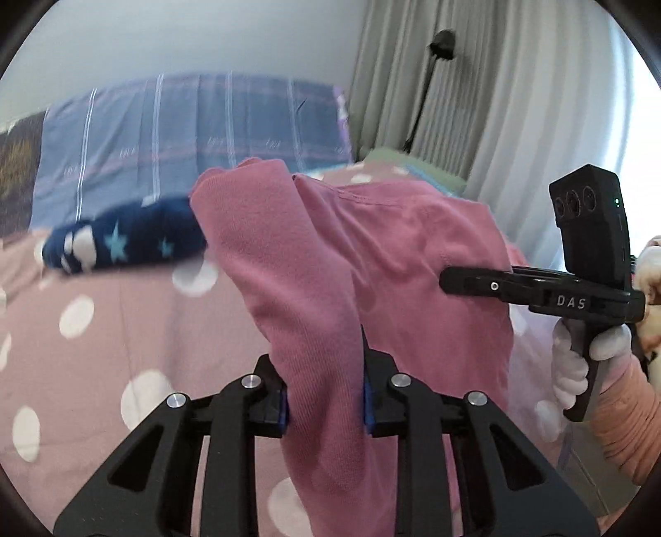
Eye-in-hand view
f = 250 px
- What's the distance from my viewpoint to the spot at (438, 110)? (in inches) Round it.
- About 40 inches
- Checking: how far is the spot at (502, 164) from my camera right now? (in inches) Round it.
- About 35 inches
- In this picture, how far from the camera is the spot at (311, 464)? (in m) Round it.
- About 0.08 metres
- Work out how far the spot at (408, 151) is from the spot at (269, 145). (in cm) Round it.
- About 76 centimetres
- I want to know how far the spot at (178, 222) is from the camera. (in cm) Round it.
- About 31 centimetres
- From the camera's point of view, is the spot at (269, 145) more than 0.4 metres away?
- Yes
